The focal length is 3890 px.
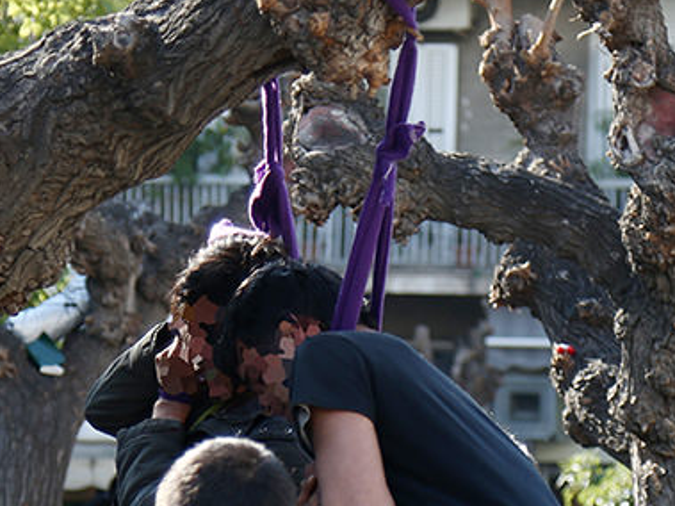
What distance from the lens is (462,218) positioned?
19.1 metres

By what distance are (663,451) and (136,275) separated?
6261mm

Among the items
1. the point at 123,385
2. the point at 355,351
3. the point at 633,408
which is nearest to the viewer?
the point at 355,351

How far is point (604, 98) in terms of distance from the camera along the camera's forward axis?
44.2 meters

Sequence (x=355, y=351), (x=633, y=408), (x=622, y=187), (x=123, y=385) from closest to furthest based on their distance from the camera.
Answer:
(x=355, y=351) < (x=123, y=385) < (x=633, y=408) < (x=622, y=187)

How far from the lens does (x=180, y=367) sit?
8099mm

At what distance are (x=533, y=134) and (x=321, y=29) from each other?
11.0 meters

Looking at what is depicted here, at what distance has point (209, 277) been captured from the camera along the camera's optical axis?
818 centimetres

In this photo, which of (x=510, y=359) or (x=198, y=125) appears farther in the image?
(x=510, y=359)

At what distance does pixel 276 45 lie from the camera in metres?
9.80

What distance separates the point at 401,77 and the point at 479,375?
33679 millimetres

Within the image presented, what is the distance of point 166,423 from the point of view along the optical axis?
7989mm

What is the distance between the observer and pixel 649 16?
17.3 metres

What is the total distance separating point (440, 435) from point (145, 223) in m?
17.7

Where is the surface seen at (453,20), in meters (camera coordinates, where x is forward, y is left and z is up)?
(43.88, -1.30, 2.62)

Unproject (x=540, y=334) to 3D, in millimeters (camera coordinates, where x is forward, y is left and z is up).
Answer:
(45889, -2392, -955)

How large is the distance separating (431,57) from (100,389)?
118 feet

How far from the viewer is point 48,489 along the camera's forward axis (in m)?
24.0

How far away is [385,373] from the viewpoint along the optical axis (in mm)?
7022

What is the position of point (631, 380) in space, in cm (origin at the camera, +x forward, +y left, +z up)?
(1828, -138, -60)

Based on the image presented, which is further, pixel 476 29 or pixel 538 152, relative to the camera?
pixel 476 29

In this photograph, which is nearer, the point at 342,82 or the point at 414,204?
the point at 342,82

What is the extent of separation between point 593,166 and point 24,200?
33.3m
